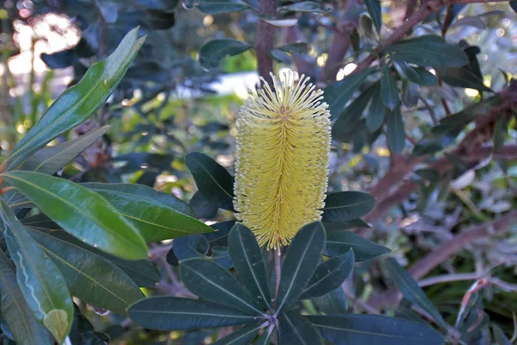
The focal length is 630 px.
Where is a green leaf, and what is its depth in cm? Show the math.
Location: (79, 100)
Opposite edges: (5, 169), (143, 38)
Apparent span = √((143 − 5)² + (169 − 38)²) = 190 px
True span ≈ 12.2 cm
Depth = focal length × true span ÷ apparent span = 630 × 12.2 ÷ 190 = 40.5 cm
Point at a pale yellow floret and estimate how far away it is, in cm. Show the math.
Location: (282, 159)
Opposite edges: (271, 247), (290, 72)
Apparent span = √((290 − 271)² + (247 − 72)²) = 176 px
True span ≈ 11.7 cm
Depth = focal length × true span ÷ apparent span = 630 × 11.7 ÷ 176 = 41.9 cm
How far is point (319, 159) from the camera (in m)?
0.417
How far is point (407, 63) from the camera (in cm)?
55.6
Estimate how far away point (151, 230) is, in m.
0.398
